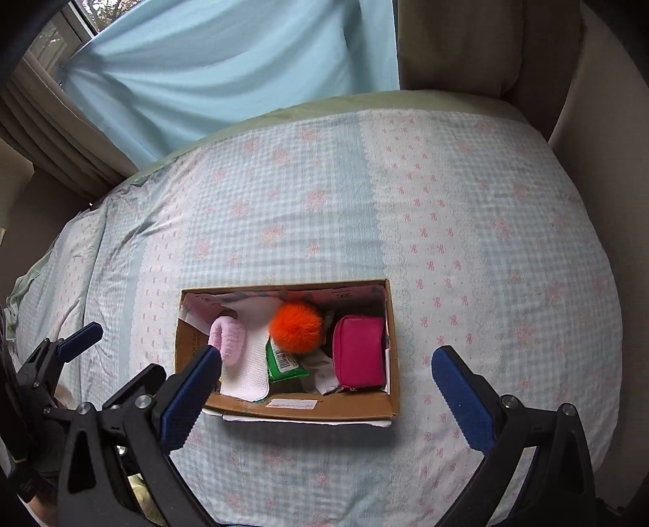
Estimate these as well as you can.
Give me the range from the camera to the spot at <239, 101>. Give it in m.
approximately 0.751 metres
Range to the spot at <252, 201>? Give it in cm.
approximately 50.6 centimetres
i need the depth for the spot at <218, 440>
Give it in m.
approximately 0.355 metres
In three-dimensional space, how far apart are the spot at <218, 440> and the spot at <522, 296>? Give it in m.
approximately 0.595 metres
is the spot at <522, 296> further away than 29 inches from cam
no
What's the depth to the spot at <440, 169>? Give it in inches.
approximately 17.0 inches
